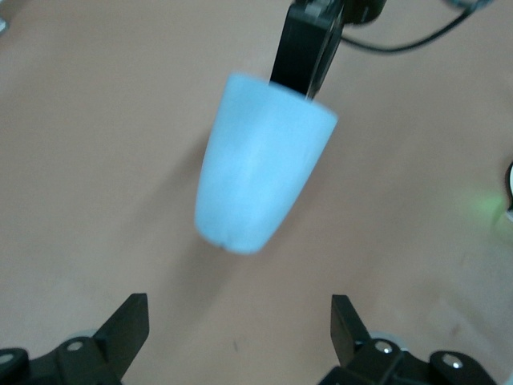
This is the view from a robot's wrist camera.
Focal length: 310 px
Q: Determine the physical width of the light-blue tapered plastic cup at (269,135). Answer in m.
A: 0.068 m
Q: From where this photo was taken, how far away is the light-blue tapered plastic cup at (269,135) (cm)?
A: 18.0 cm
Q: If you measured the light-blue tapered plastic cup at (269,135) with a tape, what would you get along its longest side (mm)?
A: 107 mm
